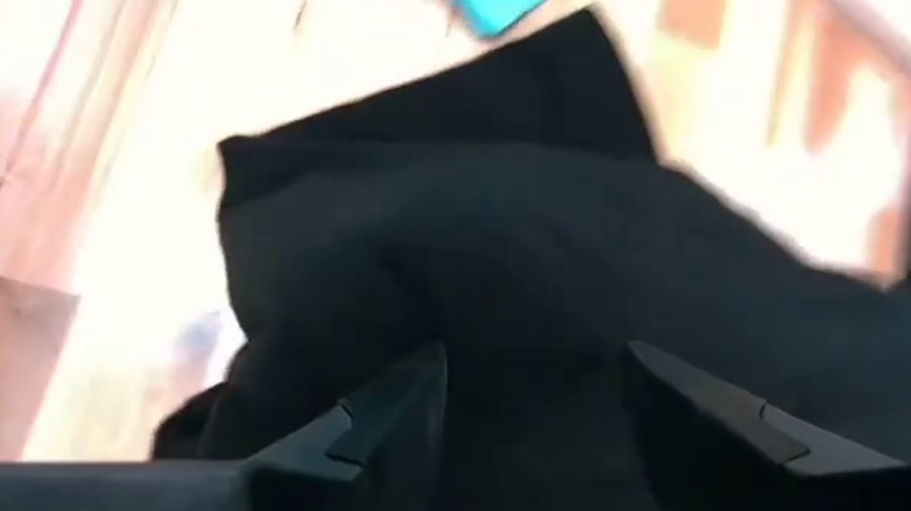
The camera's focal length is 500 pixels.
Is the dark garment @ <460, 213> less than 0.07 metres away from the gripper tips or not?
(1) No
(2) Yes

(1)

